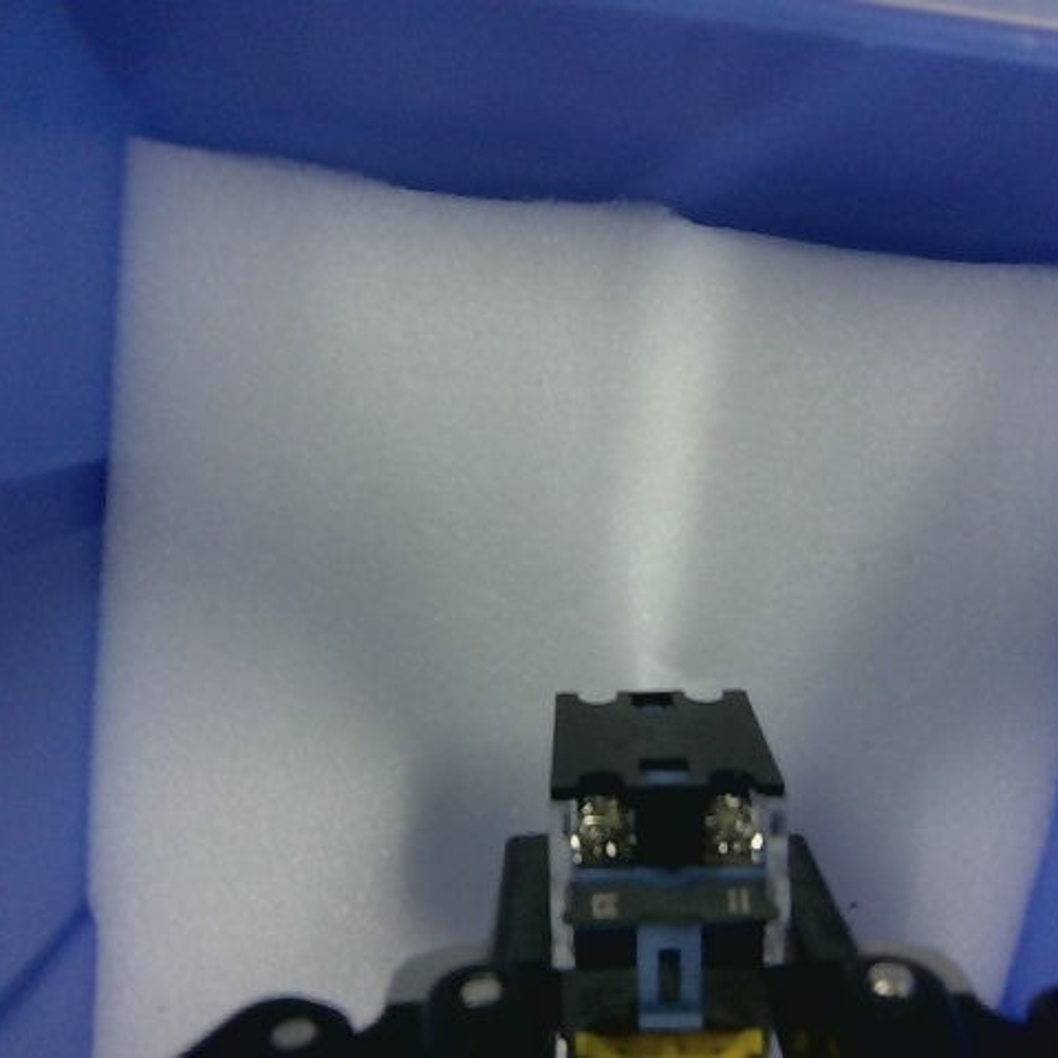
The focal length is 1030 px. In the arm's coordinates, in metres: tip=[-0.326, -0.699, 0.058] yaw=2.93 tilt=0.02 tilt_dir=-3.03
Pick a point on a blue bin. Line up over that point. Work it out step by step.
Blue bin: pixel (867, 126)
Spot straight below the gripper: (655, 898)
Error right in the image ≈ 0.032 m
Error up in the image ≈ 0.115 m
Image right, in the arm's axes = (cos(yaw), sin(yaw)) = (cos(2.93), sin(2.93)) = (-0.978, 0.210)
Image up, in the arm's axes = (-sin(yaw), cos(yaw)) = (-0.210, -0.978)
Move = error right · image right + error up · image up = 0.032 · (-0.978, 0.210) + 0.115 · (-0.210, -0.978) = (-0.055, -0.106) m
Goal = tip + move = (-0.326, -0.699) + (-0.055, -0.106) = (-0.381, -0.805) m
Length of the move = √((-0.055)² + (-0.106)²) = 0.119 m
Lined up before moving (within 0.02 m)? 0.119 ≥ 0.02, so no
